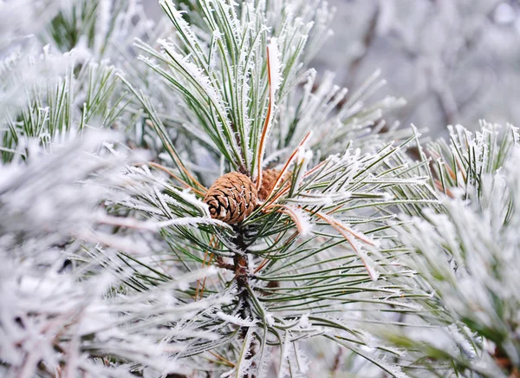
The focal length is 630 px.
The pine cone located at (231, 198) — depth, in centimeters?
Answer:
About 52.5 cm from the camera.
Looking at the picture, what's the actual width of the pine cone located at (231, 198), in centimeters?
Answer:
Just about 4.1 cm.
